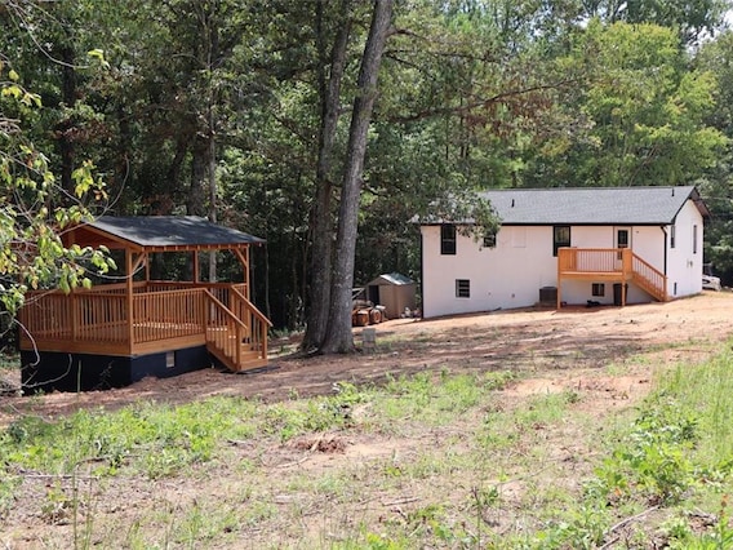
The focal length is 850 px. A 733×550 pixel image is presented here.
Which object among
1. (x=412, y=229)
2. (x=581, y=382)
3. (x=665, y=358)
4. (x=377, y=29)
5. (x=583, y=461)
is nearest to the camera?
(x=583, y=461)

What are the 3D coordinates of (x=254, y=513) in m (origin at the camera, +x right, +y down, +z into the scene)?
(-0.85, 1.81, 6.46)

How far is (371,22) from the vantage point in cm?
1973

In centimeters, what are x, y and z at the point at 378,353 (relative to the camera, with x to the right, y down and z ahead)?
(28, 178, 1939)

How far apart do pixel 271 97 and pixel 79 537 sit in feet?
50.0

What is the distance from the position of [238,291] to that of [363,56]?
6.50 m

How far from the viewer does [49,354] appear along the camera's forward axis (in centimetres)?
1703

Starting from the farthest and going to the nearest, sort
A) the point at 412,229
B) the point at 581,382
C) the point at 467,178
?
the point at 412,229
the point at 467,178
the point at 581,382

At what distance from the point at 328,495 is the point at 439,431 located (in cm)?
252

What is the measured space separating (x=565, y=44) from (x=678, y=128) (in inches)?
288

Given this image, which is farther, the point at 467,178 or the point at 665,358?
the point at 467,178

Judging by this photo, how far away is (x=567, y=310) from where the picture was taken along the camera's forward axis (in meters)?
30.5

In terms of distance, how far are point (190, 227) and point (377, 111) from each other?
19.1 ft

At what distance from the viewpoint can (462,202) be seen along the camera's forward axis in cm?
2196

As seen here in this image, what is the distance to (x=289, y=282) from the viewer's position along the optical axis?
3748 centimetres

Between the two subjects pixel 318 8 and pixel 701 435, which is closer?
pixel 701 435

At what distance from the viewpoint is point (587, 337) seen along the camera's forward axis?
19.8 metres

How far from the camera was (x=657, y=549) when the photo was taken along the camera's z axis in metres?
5.32

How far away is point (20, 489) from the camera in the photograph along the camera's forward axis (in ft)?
22.8

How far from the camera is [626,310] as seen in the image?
27946 mm

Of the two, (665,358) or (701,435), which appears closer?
(701,435)

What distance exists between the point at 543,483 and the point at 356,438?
271 centimetres

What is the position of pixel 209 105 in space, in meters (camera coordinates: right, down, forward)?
(-3.57, -3.86, 19.41)
